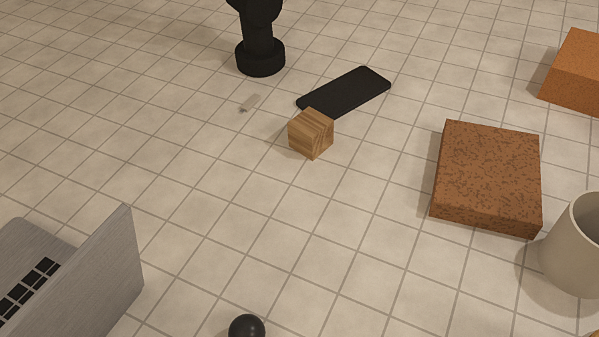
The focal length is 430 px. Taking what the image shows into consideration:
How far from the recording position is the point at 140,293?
1.599ft

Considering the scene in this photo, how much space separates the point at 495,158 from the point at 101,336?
510 millimetres

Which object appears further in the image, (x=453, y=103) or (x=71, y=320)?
(x=453, y=103)

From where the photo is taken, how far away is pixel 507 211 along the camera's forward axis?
0.505 metres

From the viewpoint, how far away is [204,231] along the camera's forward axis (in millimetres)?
542

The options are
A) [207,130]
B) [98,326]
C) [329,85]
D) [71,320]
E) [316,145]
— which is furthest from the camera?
[329,85]

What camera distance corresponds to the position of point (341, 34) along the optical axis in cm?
82.8

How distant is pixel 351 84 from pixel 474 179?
10.48 inches

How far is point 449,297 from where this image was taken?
0.472 m

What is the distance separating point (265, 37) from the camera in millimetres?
710

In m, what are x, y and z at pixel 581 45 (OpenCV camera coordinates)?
(0.438, -0.190, 0.669)

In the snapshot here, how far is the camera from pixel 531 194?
52.0cm

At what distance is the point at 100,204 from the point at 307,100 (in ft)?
1.114

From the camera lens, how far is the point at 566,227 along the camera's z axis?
1.434ft

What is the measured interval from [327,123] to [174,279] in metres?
0.282

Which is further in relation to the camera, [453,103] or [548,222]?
[453,103]

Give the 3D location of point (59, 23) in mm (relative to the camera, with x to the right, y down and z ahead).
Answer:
(-499, -302, 899)
